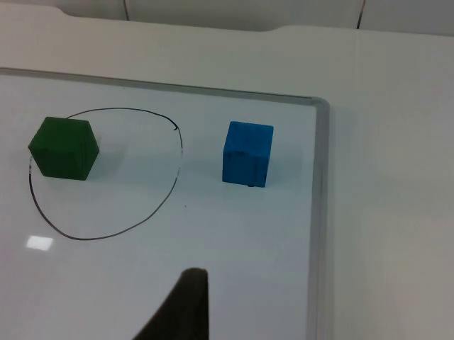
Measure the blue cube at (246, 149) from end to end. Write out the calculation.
Actual span: about 6.9 cm
Endpoints: (242, 184), (250, 123)
Span in pixels = sqrt((250 - 242)^2 + (184 - 123)^2) = 62 px
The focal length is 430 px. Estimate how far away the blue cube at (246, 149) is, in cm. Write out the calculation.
Distance from the camera = focal length * actual span / span in pixels = 430 * 6.9 / 62 = 47.9 cm
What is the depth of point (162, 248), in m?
0.439
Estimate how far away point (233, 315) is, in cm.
39.3
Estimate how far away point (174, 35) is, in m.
0.715
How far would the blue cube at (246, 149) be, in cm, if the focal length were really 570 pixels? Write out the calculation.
Distance from the camera = focal length * actual span / span in pixels = 570 * 6.9 / 62 = 63.4 cm
